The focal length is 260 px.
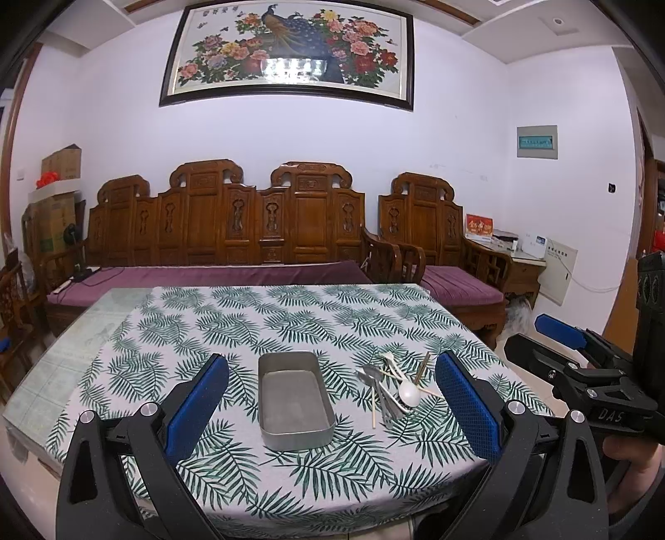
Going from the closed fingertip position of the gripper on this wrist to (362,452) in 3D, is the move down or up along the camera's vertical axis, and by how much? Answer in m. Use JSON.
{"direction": "down", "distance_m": 0.248}

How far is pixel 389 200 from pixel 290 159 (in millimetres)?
721

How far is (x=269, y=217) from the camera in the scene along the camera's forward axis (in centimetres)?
154.6

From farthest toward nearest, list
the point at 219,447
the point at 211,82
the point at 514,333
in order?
the point at 514,333 → the point at 211,82 → the point at 219,447

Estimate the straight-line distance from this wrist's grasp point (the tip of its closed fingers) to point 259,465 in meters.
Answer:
0.33

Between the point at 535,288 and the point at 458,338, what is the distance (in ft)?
4.82

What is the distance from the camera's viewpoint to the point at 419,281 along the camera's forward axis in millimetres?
1192

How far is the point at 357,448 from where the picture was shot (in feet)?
1.19

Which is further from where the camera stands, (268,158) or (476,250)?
(476,250)

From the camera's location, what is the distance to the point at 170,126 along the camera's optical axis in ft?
4.12

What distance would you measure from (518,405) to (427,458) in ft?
1.26

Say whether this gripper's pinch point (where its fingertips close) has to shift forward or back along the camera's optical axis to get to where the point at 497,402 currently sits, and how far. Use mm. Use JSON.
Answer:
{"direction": "back", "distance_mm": 57}

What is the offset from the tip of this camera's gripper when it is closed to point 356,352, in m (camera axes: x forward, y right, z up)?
(0.492, 0.061, -0.141)

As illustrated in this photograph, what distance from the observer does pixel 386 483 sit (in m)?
0.30

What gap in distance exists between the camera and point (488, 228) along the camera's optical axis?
5.864ft

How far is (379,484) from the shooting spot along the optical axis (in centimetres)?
29.6

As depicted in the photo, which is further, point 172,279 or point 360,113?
point 360,113

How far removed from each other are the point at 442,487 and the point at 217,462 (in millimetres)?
369

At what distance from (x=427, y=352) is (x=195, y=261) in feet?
4.78

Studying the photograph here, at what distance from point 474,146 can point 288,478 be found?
7.572 ft

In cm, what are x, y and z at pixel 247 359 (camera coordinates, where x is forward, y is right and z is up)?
(56.5, -20.2, -18.2)

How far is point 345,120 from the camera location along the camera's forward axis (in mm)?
1468

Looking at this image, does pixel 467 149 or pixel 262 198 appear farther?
pixel 467 149

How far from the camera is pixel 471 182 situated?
1.75 m

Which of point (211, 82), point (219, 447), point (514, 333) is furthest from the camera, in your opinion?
point (514, 333)

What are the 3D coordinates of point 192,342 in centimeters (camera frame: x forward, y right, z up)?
(59.0, -36.7, -15.8)

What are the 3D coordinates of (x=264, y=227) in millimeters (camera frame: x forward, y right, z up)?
(1548, -426, 346)
